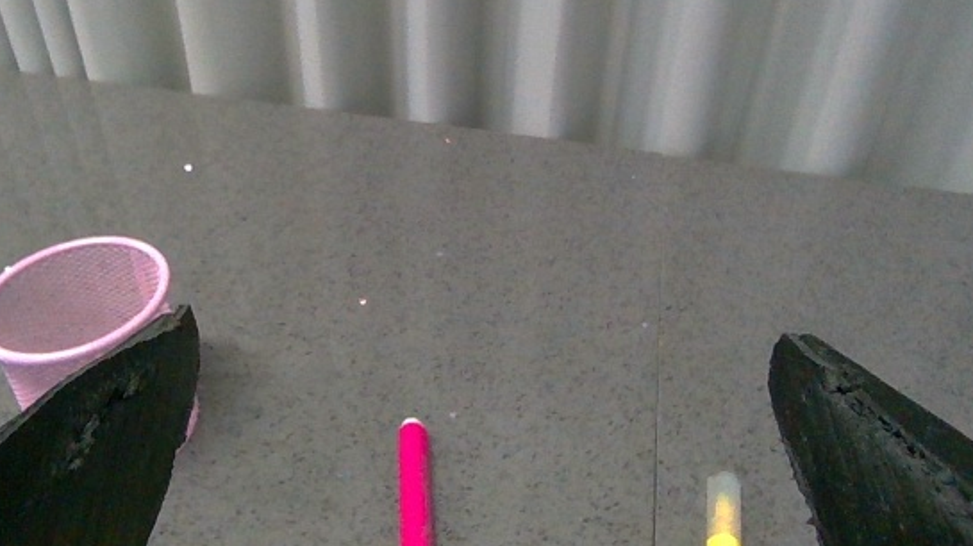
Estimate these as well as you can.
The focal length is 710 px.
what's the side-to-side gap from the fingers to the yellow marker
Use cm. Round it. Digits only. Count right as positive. +13
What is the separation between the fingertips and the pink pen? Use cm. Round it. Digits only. 27
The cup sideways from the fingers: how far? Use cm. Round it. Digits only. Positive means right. -20
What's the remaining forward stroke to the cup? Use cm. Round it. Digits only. 22
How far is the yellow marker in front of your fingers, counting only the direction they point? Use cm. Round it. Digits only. 12
